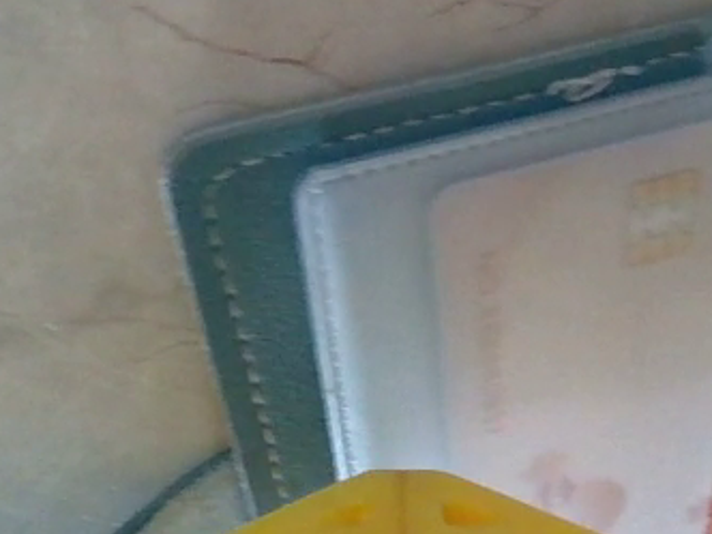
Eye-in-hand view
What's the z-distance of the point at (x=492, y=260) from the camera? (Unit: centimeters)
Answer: Roughly 8.6 centimeters
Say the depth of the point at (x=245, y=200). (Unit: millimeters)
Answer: Roughly 82 millimeters
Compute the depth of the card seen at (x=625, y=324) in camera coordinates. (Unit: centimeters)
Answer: Roughly 9.8 centimeters
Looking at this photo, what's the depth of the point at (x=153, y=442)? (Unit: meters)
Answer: Roughly 0.098 meters
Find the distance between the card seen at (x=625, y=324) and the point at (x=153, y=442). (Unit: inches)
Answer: Roughly 2.2 inches
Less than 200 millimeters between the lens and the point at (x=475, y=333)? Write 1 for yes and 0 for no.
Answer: 1
